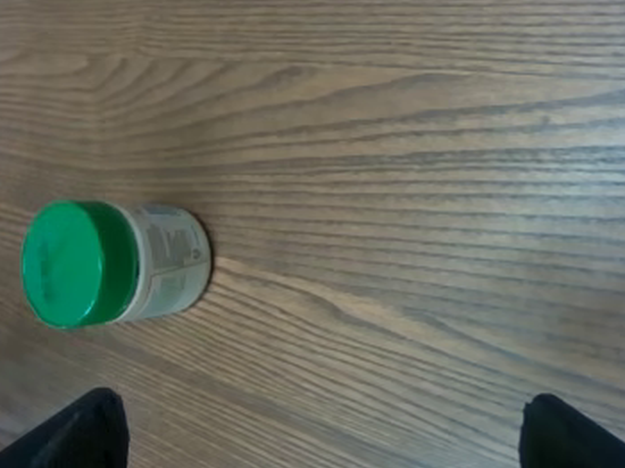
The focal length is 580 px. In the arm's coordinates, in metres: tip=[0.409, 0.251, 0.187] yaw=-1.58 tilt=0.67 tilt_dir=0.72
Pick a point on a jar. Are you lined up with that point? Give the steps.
Jar: pixel (113, 258)
Going straight down, the gripper lands at: (527, 306)
Offset right in the image ≈ -0.183 m
Offset up in the image ≈ 0.020 m
Image right, in the arm's axes = (cos(yaw), sin(yaw)) = (cos(-1.58), sin(-1.58)) = (-0.009, -1.000)
Image up, in the arm's axes = (-sin(yaw), cos(yaw)) = (1.000, -0.009)
Move = offset right · image right + offset up · image up = -0.183 · (-0.009, -1.000) + 0.020 · (1.000, -0.009) = (0.022, 0.183) m
Goal = tip + move = (0.409, 0.251) + (0.022, 0.183) = (0.431, 0.434) m
Length of the move = √(0.022² + 0.183²) = 0.184 m
Lined up (within 0.02 m)? 0.184 ≥ 0.02, so no
